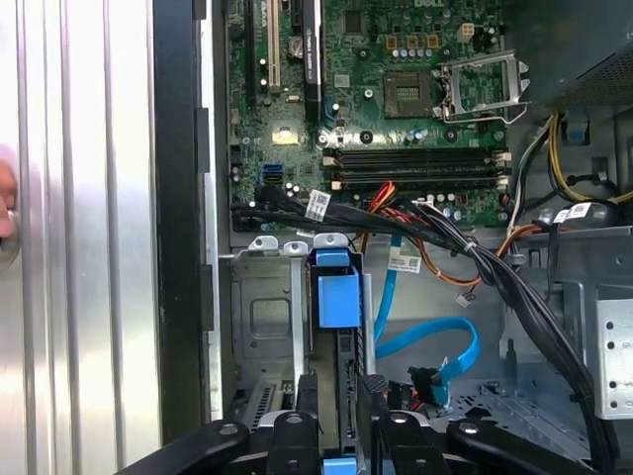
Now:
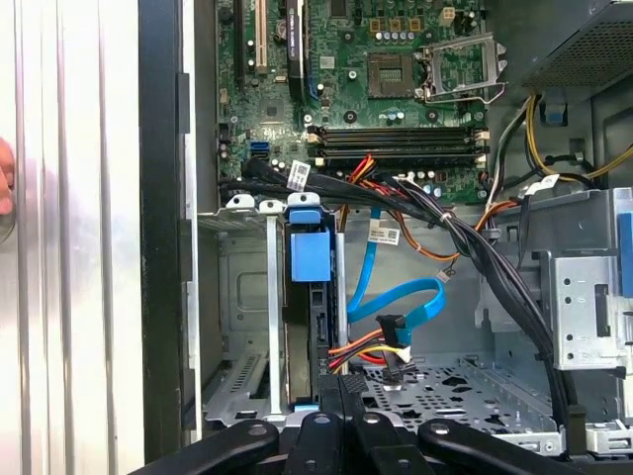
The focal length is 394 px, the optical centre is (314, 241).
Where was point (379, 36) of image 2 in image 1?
[395, 53]
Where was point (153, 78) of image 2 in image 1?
[171, 114]
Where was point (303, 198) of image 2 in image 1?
[329, 239]
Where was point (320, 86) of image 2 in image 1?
[336, 106]
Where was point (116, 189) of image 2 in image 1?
[123, 212]
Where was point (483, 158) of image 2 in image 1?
[504, 181]
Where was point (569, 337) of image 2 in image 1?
[612, 385]
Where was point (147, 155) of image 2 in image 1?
[165, 197]
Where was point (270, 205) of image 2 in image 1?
[294, 247]
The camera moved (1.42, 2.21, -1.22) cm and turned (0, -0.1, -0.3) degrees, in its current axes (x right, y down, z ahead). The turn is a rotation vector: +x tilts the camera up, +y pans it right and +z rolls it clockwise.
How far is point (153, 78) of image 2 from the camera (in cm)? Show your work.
Same point in image 1: (171, 114)
Lens distortion: small
Without the rotation = (171, 114) rotated by (0, 0.1, 0.3) degrees = (172, 113)
Parallax in y = 113 − 78 = 35 px
Pixels from centre = 113 − 241 = -128 px
Depth = (focal length × move down − pixels from centre × move ahead) ÷ parallax = (394 × 2.21 − (-128) × (-1.22)) ÷ 35 = (870.74 − 156.16) ÷ 35 = 714.58 ÷ 35 = 20.4 cm
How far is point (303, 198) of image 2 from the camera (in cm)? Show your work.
Same point in image 1: (329, 239)
Lens distortion: small
Without the rotation = (329, 239) rotated by (0, 0.1, 0.3) degrees = (330, 239)
Parallax in y = 239 − 198 = 41 px
Pixels from centre = 239 − 241 = -2 px
Depth = (focal length × move down − pixels from centre × move ahead) ÷ parallax = (394 × 2.21 − (-2) × (-1.22)) ÷ 41 = (870.74 − 2.44) ÷ 41 = 868.3 ÷ 41 = 21.2 cm
